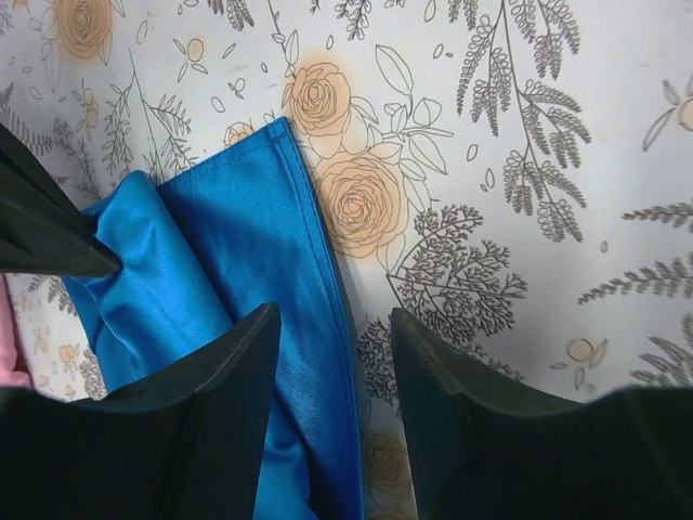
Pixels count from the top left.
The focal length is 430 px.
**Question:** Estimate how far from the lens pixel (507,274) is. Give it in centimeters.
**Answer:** 14.0 centimeters

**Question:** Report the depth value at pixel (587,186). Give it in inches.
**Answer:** 4.9 inches

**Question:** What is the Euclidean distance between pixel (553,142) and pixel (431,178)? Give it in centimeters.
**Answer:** 3.9 centimeters

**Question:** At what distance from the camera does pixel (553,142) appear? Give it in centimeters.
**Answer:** 12.7 centimeters

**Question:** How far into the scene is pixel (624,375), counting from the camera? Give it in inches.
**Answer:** 5.1 inches

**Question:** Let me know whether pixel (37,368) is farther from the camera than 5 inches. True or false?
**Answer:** true

